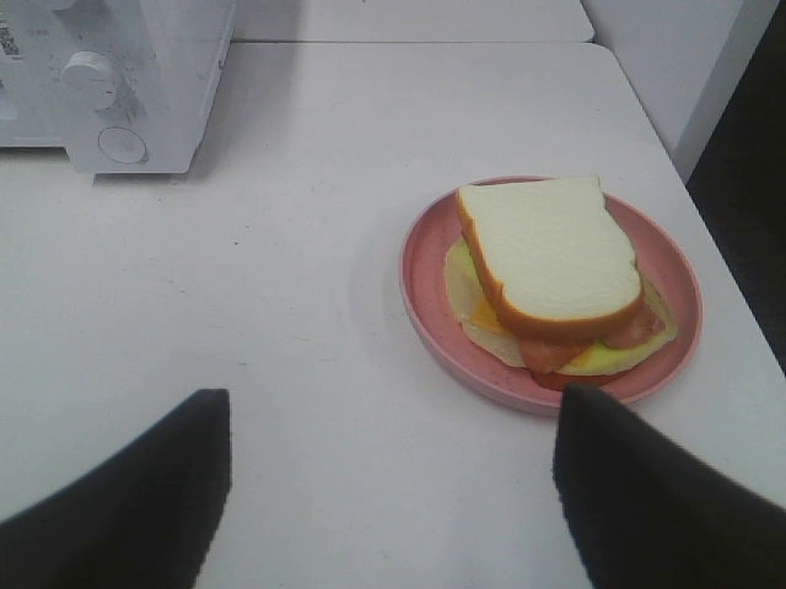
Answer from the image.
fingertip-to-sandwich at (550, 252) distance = 31cm
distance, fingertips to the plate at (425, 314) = 31cm
